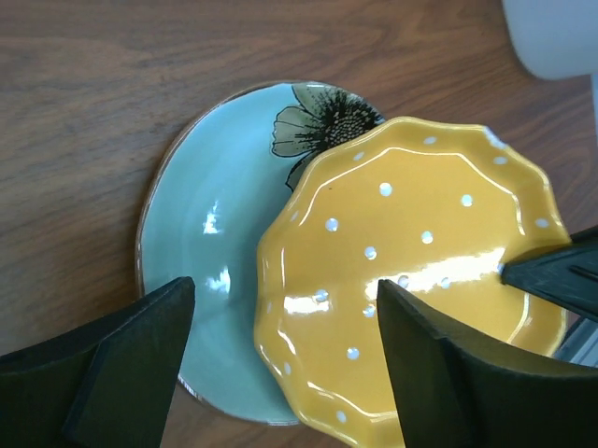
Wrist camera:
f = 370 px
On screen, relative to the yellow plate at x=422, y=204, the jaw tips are lower.
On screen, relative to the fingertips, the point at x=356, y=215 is higher.
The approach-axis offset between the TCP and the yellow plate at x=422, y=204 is 7.0 centimetres.
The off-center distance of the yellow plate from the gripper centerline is 7.7 centimetres right.
